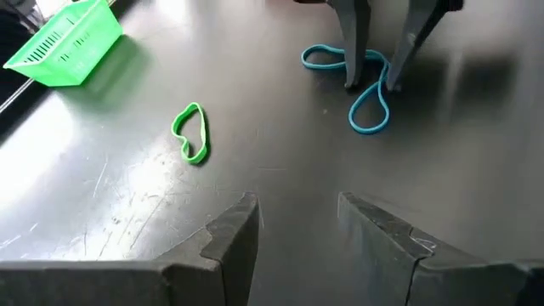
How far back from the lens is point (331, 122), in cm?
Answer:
21 centimeters
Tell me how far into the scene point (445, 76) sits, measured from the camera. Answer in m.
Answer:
0.20 meters
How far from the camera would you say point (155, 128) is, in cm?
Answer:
29 centimeters
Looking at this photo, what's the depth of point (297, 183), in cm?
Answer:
20 centimeters
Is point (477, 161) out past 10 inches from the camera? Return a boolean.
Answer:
False
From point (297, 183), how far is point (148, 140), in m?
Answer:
0.17 meters
